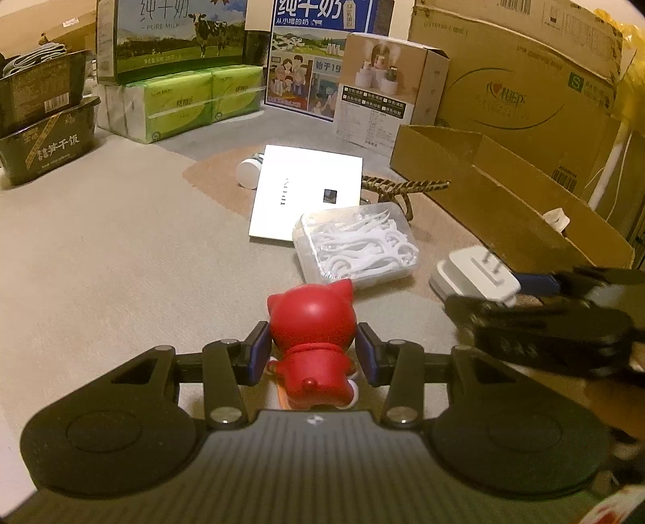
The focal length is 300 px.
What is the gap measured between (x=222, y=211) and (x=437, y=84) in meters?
0.391

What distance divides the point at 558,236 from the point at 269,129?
43.6cm

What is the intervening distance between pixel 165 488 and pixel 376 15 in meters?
0.590

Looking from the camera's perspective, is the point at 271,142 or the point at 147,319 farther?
the point at 271,142

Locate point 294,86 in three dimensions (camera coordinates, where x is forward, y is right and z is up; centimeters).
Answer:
(54.1, -4.0, 34.4)

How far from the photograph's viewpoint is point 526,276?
0.642 ft

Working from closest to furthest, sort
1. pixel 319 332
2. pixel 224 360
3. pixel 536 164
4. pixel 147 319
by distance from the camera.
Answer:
pixel 224 360
pixel 319 332
pixel 147 319
pixel 536 164

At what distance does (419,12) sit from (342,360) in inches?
22.34

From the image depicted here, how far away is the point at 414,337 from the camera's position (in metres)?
0.189

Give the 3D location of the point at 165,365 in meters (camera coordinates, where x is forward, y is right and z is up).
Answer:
(0.079, -0.046, -0.034)

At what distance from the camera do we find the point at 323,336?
130 mm

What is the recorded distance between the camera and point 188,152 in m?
0.365

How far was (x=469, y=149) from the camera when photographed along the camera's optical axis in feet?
1.474

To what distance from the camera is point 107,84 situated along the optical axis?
0.350 meters

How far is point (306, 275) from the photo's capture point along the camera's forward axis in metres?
0.202

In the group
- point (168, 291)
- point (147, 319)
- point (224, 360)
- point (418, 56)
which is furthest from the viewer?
point (418, 56)

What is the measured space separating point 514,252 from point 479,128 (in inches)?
12.02

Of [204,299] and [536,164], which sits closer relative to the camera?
[204,299]

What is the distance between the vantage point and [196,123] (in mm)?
435

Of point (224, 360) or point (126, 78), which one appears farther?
point (126, 78)

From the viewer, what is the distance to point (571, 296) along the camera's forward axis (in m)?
0.159

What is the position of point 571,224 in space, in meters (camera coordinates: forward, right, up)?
(0.330, 0.390, 0.047)

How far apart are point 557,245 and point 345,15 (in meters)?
0.491
